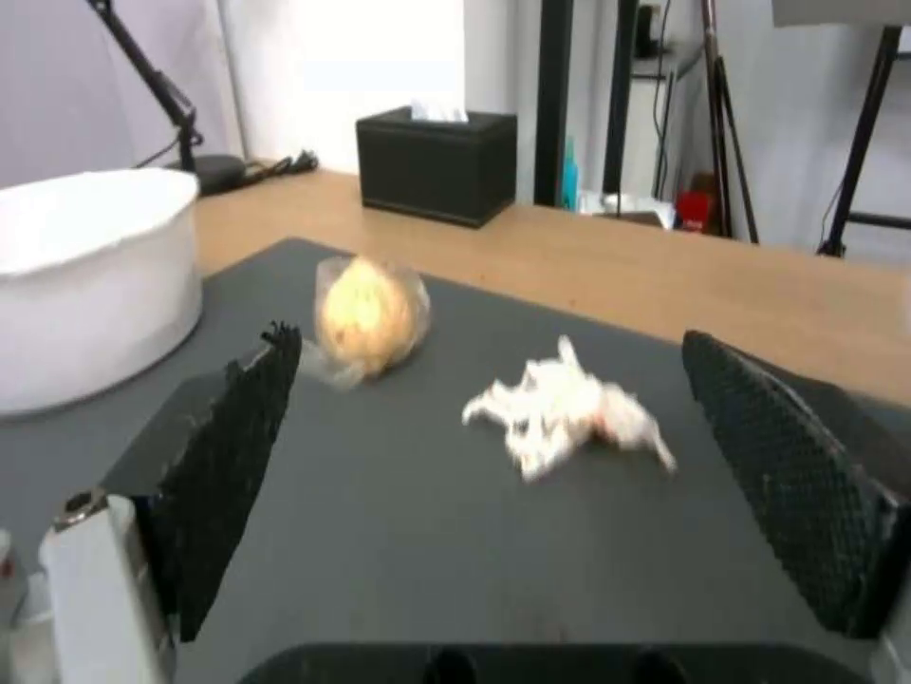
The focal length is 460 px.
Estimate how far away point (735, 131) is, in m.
2.232
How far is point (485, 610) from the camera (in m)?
0.229
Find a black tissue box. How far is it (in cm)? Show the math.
Pixel: (432, 169)
Endpoints: (359, 160), (516, 173)
Apparent span = √((516 − 359)² + (173 − 160)²) = 158 px
Physical span ≈ 22.8 cm
Depth = focal length × physical span / apparent span = 460 × 22.8 / 158 = 66.4 cm
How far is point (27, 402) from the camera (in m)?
0.341
